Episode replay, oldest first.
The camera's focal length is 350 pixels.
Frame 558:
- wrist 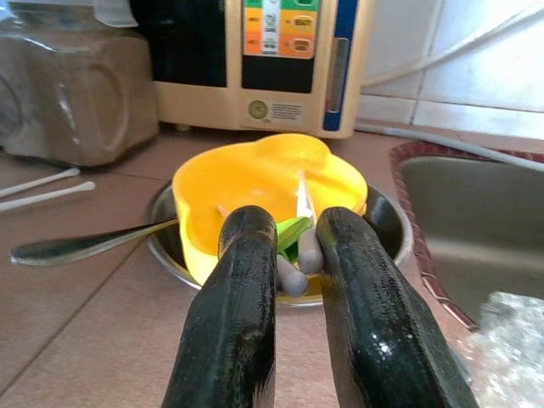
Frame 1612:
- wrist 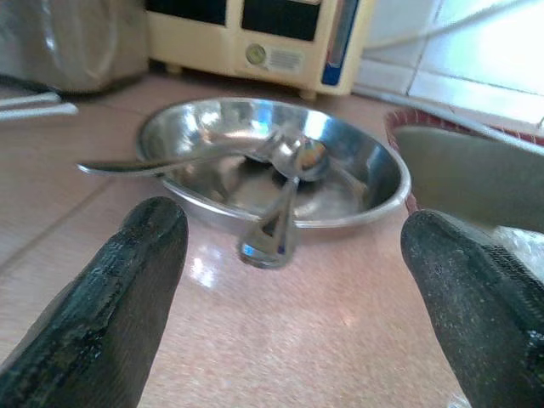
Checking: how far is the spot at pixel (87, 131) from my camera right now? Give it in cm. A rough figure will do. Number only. 25
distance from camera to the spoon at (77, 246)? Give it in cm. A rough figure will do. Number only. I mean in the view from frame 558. 18
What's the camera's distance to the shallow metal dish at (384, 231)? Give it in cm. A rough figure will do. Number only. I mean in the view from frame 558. 23
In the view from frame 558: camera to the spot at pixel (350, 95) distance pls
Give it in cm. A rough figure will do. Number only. 34
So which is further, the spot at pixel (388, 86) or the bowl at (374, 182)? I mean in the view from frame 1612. spot at pixel (388, 86)
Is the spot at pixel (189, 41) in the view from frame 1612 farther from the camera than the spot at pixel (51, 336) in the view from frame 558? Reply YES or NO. YES
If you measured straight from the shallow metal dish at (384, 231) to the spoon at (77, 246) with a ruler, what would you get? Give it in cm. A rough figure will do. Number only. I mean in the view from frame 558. 18
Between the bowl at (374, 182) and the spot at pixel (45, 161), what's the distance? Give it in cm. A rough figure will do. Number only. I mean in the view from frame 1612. 21
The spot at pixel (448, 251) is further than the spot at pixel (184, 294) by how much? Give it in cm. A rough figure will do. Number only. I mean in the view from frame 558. 27
